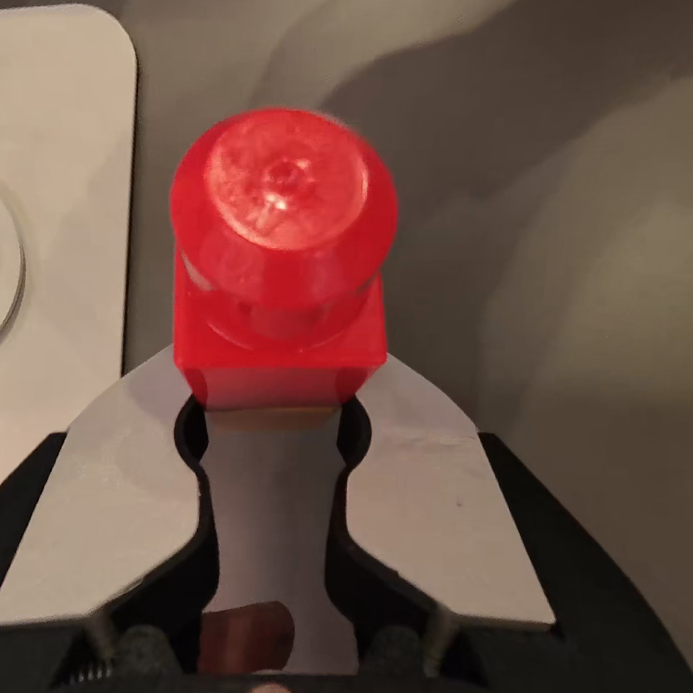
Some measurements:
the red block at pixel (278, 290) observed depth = 5 centimetres
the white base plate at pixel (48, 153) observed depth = 19 centimetres
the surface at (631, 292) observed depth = 19 centimetres
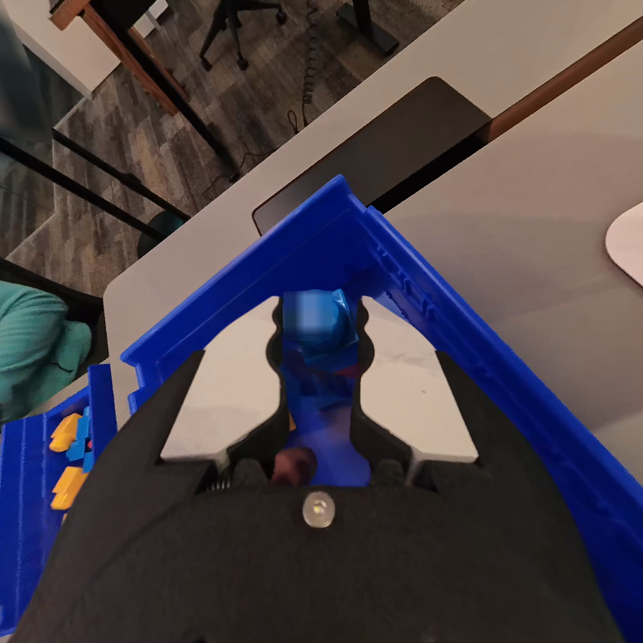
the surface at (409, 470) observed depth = 6 centimetres
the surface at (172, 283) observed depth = 36 centimetres
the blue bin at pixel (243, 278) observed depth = 20 centimetres
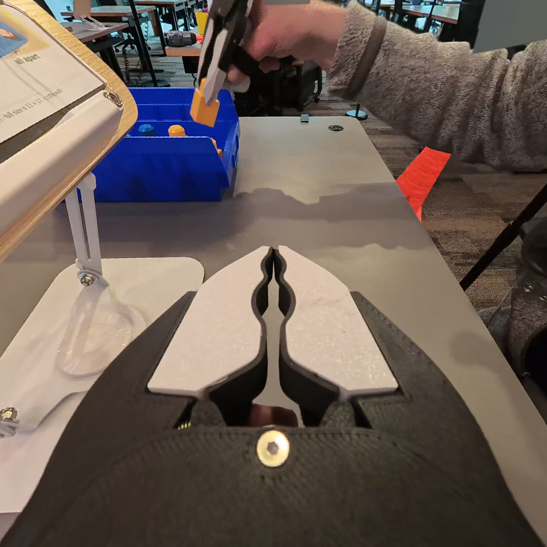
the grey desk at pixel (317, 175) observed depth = 45 centimetres
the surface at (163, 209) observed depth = 39 centimetres
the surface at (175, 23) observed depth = 428 centimetres
